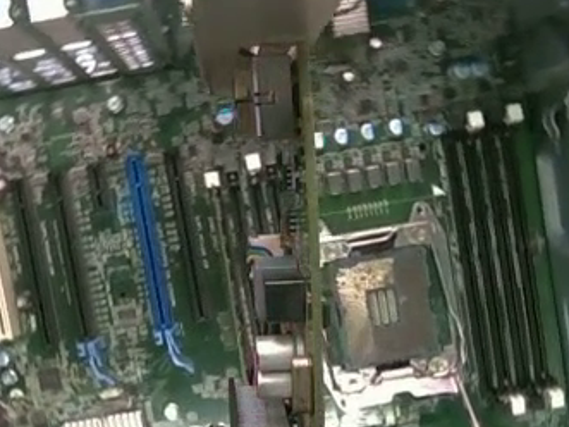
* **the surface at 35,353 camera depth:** 13.7 inches
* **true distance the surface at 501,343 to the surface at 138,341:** 7.5 inches
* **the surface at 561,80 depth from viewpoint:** 12.8 inches
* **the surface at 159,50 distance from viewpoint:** 12.5 inches
